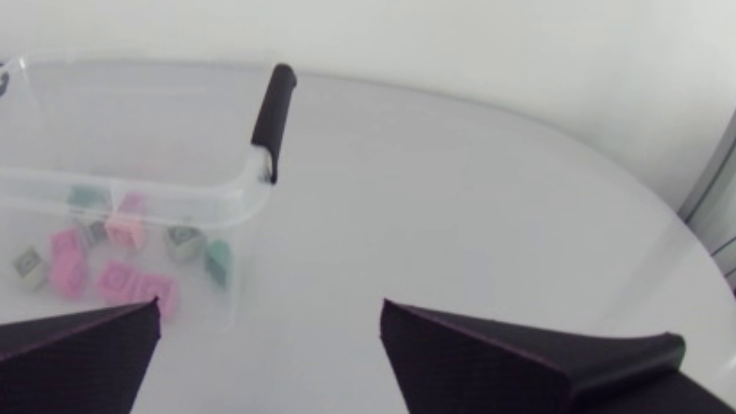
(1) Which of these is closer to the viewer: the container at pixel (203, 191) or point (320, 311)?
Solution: That would be the container at pixel (203, 191).
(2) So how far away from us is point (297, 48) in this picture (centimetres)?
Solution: I'd say 64.9 centimetres.
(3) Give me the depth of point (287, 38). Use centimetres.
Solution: It's 63.5 centimetres away.
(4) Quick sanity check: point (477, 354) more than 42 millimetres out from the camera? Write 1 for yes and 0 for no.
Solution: 1
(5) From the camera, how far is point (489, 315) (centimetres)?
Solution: About 37.7 centimetres.
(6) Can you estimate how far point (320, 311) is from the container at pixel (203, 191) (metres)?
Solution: They're about 0.198 metres apart.
